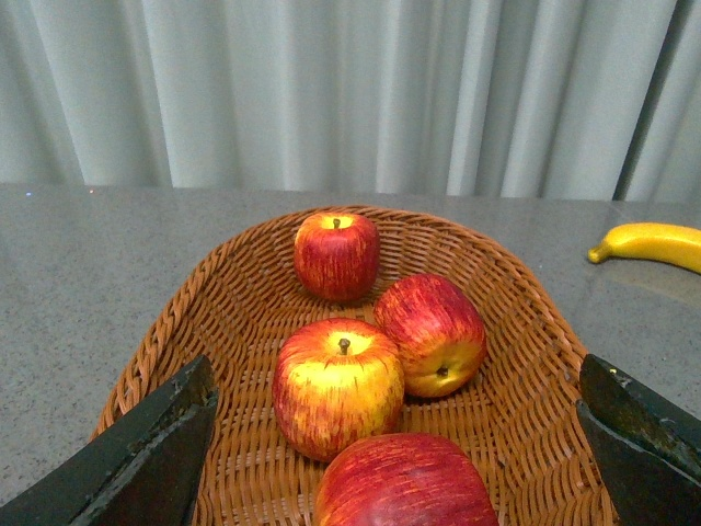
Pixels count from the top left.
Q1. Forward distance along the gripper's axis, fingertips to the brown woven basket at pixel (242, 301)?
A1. 19.8 centimeters

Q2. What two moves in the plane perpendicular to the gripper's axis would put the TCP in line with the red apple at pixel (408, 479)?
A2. 1.2 centimeters right, 7.4 centimeters down

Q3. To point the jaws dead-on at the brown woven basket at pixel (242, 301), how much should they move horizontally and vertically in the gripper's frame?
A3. 9.0 centimeters left, 11.8 centimeters down

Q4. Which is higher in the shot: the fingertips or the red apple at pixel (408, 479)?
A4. the fingertips

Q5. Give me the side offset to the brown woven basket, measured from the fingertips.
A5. 9.0 centimeters left

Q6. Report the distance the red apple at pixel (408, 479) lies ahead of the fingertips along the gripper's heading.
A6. 2.0 centimeters

